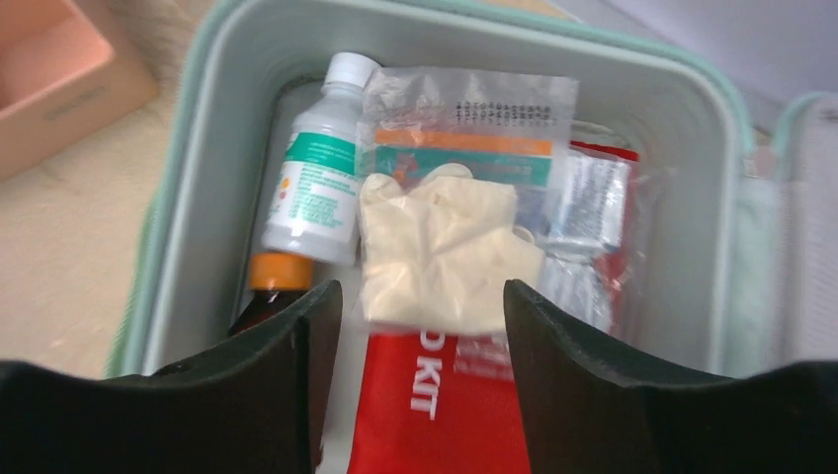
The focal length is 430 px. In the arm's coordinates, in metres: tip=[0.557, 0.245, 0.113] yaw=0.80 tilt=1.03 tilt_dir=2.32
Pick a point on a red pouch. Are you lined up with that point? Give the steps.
Red pouch: at (445, 415)
Spot straight below the gripper: (415, 290)
Error right in the image ≈ 0.015 m
Error up in the image ≈ -0.060 m
Image right, in the arm's axes = (cos(yaw), sin(yaw)) = (cos(0.80), sin(0.80)) = (0.697, 0.717)
Image up, in the arm's axes = (-sin(yaw), cos(yaw)) = (-0.717, 0.697)
Move = error right · image right + error up · image up = 0.015 · (0.697, 0.717) + (-0.060) · (-0.717, 0.697) = (0.053, -0.031) m
Goal = tip + move = (0.557, 0.245) + (0.053, -0.031) = (0.610, 0.214) m
Length of the move = √(0.053² + (-0.031)²) = 0.061 m
Lined up (within 0.02 m)? 0.061 ≥ 0.02, so no
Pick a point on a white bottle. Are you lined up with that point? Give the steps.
White bottle: at (313, 183)
Spot straight below the gripper: (415, 290)
Error right in the image ≈ -0.045 m
Error up in the image ≈ 0.047 m
Image right, in the arm's axes = (cos(yaw), sin(yaw)) = (cos(0.80), sin(0.80)) = (0.697, 0.717)
Image up, in the arm's axes = (-sin(yaw), cos(yaw)) = (-0.717, 0.697)
Move = error right · image right + error up · image up = -0.045 · (0.697, 0.717) + 0.047 · (-0.717, 0.697) = (-0.065, 0.000) m
Goal = tip + move = (0.557, 0.245) + (-0.065, 0.000) = (0.492, 0.245) m
Length of the move = √((-0.065)² + 0.000²) = 0.065 m
Lined up (within 0.02 m)? 0.065 ≥ 0.02, so no
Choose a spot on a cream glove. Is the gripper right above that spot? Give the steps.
Cream glove: at (440, 253)
Spot straight below the gripper: (415, 290)
Error right in the image ≈ 0.012 m
Error up in the image ≈ 0.017 m
Image right, in the arm's axes = (cos(yaw), sin(yaw)) = (cos(0.80), sin(0.80)) = (0.697, 0.717)
Image up, in the arm's axes = (-sin(yaw), cos(yaw)) = (-0.717, 0.697)
Move = error right · image right + error up · image up = 0.012 · (0.697, 0.717) + 0.017 · (-0.717, 0.697) = (-0.004, 0.020) m
Goal = tip + move = (0.557, 0.245) + (-0.004, 0.020) = (0.553, 0.265) m
Length of the move = √((-0.004)² + 0.020²) = 0.02040 m
Lined up (within 0.02 m)? 0.02040 ≥ 0.02, so no
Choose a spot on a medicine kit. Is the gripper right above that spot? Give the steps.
Medicine kit: at (682, 138)
Spot straight below the gripper: (415, 290)
Error right in the image ≈ 0.127 m
Error up in the image ≈ 0.072 m
Image right, in the arm's axes = (cos(yaw), sin(yaw)) = (cos(0.80), sin(0.80)) = (0.697, 0.717)
Image up, in the arm's axes = (-sin(yaw), cos(yaw)) = (-0.717, 0.697)
Move = error right · image right + error up · image up = 0.127 · (0.697, 0.717) + 0.072 · (-0.717, 0.697) = (0.037, 0.141) m
Goal = tip + move = (0.557, 0.245) + (0.037, 0.141) = (0.594, 0.386) m
Length of the move = √(0.037² + 0.141²) = 0.146 m
Lined up (within 0.02 m)? 0.146 ≥ 0.02, so no
